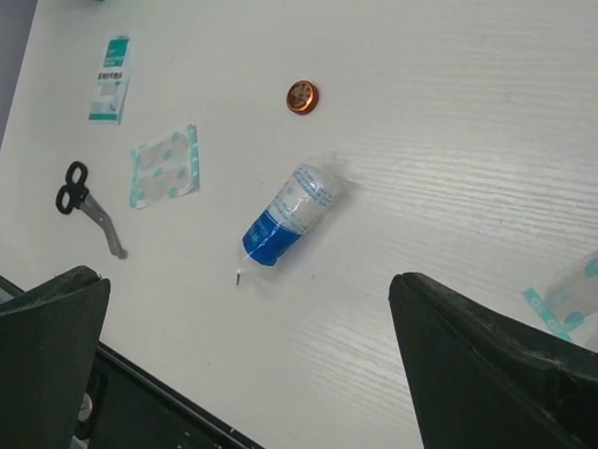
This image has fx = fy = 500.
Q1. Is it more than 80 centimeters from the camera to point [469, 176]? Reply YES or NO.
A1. NO

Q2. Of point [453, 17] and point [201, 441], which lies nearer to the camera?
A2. In this photo, of point [453, 17] and point [201, 441], the one closer to the camera is point [453, 17].

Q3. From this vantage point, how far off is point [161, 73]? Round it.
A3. From the lens, point [161, 73] is about 49 centimeters away.

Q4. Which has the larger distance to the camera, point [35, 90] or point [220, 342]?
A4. Of point [35, 90] and point [220, 342], the more distant from the viewpoint is point [35, 90].

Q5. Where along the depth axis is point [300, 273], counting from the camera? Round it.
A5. The distance from the camera to point [300, 273] comes out to 38 centimeters.

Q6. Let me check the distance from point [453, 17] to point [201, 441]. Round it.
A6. Point [453, 17] and point [201, 441] are 37 centimeters apart.

